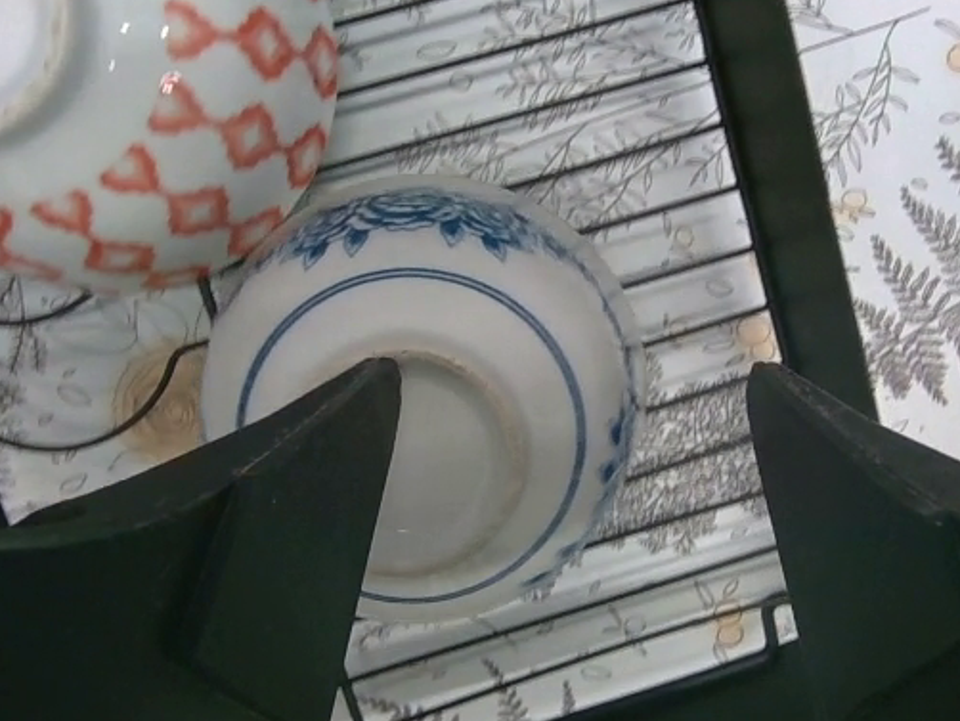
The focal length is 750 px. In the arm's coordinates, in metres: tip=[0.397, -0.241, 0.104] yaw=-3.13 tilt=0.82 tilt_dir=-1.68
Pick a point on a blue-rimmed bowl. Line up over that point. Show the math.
Blue-rimmed bowl: at (446, 276)
Where the gripper would land: (570, 378)
Error right in the picture ≈ -0.025 m
Error up in the picture ≈ 0.020 m
Picture right, in the arm's axes = (cos(yaw), sin(yaw)) = (cos(-3.13), sin(-3.13)) = (-1.000, -0.012)
Picture up, in the arm's axes = (-sin(yaw), cos(yaw)) = (0.012, -1.000)
Move = error right · picture right + error up · picture up = -0.025 · (-1.000, -0.012) + 0.020 · (0.012, -1.000) = (0.025, -0.020) m
Target = tip + move = (0.397, -0.241) + (0.025, -0.020) = (0.422, -0.261) m
Length of the move = √(0.025² + (-0.020)²) = 0.032 m
Already lined up (within 0.02 m)? 0.032 ≥ 0.02, so no
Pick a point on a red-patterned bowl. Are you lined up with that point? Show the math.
Red-patterned bowl: at (161, 50)
Where the gripper would land: (570, 378)
Error right in the picture ≈ -0.081 m
Error up in the picture ≈ 0.065 m
Picture right, in the arm's axes = (cos(yaw), sin(yaw)) = (cos(-3.13), sin(-3.13)) = (-1.000, -0.012)
Picture up, in the arm's axes = (-sin(yaw), cos(yaw)) = (0.012, -1.000)
Move = error right · picture right + error up · picture up = -0.081 · (-1.000, -0.012) + 0.065 · (0.012, -1.000) = (0.082, -0.064) m
Target = tip + move = (0.397, -0.241) + (0.082, -0.064) = (0.479, -0.305) m
Length of the move = √(0.082² + (-0.064)²) = 0.104 m
Lined up (within 0.02 m)? 0.104 ≥ 0.02, so no
